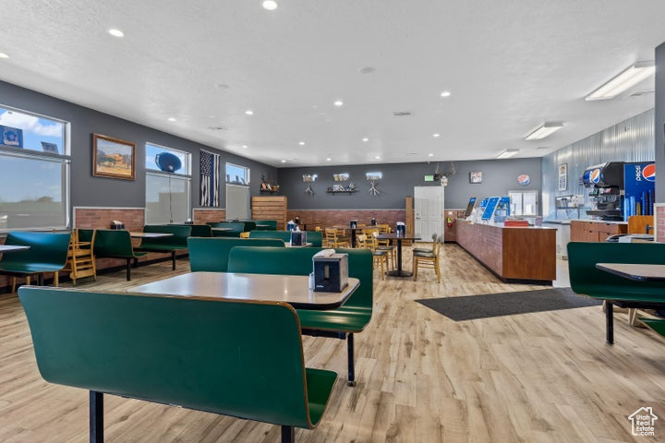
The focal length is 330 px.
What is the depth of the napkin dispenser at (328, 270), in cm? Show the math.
Edges: (330, 249), (330, 292)
True size ≈ 22.4 cm
Size in the image = 292 − 249 = 43 px
Distance = focal length × true size / size in the image = 330 × 22.4 / 43 = 171.9 cm
